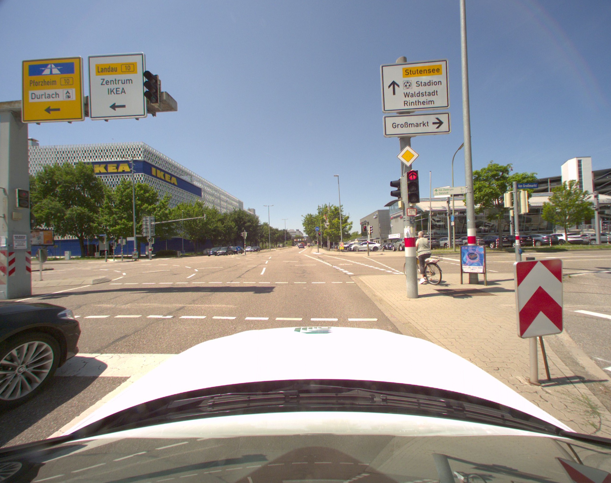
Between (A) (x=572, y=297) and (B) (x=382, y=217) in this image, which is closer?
(A) (x=572, y=297)

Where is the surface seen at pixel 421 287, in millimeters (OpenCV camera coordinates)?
(3474, 1441, 7101)

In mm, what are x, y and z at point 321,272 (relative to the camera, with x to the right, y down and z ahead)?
(567, 1546, 10883)

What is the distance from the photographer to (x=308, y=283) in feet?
27.0

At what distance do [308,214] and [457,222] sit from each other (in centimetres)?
3834

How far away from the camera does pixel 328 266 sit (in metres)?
13.6

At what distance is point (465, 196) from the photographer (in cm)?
2119

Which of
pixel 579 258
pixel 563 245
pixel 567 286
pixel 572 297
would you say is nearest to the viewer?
pixel 572 297

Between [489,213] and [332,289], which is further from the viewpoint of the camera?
[489,213]

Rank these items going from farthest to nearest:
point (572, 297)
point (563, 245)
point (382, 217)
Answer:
1. point (382, 217)
2. point (563, 245)
3. point (572, 297)

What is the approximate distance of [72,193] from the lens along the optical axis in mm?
49084

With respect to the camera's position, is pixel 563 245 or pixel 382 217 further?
pixel 382 217

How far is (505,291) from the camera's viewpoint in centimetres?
622

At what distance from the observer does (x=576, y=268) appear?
9.76 metres

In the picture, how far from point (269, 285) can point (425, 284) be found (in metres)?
5.23

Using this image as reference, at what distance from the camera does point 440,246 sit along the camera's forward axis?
2505 centimetres

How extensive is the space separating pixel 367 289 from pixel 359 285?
2.21 ft

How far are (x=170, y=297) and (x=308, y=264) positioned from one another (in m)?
9.77

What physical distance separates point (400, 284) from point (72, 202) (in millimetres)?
62630

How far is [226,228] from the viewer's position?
66434mm

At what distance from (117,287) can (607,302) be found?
46.0ft

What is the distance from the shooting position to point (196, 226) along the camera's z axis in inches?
2088

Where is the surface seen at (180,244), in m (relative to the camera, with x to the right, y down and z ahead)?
(-42.38, 1.28, 75.22)
